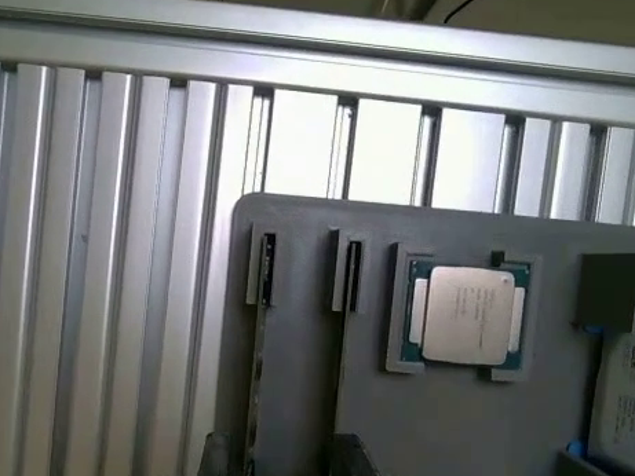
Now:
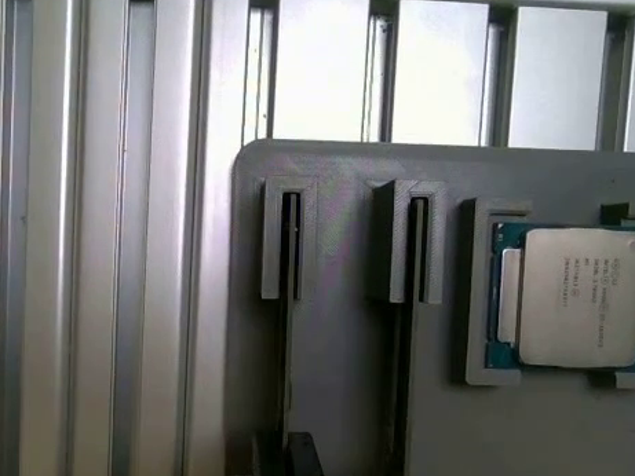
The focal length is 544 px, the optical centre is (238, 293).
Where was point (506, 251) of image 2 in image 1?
[417, 280]
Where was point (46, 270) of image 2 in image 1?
[99, 274]
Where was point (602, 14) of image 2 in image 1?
[502, 116]
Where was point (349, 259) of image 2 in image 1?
[311, 279]
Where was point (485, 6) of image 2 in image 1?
[419, 106]
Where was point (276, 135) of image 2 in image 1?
[266, 188]
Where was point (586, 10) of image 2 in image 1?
[490, 113]
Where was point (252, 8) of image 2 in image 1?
[255, 97]
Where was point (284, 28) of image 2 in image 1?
[276, 114]
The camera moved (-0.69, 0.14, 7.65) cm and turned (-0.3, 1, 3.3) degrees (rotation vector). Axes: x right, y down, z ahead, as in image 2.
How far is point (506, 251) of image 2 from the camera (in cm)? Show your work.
In image 1: (417, 280)
Lens distortion: small
Without the rotation = (417, 280) rotated by (0.3, -1, -3.3) degrees = (405, 267)
Parallax in x = 405 - 506 = -101 px
Pixels from centre = 405 - 238 = 167 px
Depth = (focal length * move right - pixels from centre * move ahead) / parallax = (544 * (-0.69) - 167 * 7.65) / (-101) = (-375.36 - 1277.55) / (-101) = -1652.91 / (-101) = 16.4 cm
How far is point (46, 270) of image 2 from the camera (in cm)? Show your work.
In image 1: (99, 274)
Lens distortion: small
Without the rotation = (99, 274) rotated by (0.3, -1, -3.3) degrees = (88, 279)
Parallax in x = 88 - 46 = 42 px
Pixels from centre = 88 - 238 = -150 px
Depth = (focal length * move right - pixels from centre * move ahead) / parallax = (544 * (-0.69) - (-150) * 7.65) / 42 = (-375.36 - (-1147.5)) / 42 = 772.14 / 42 = 18.4 cm
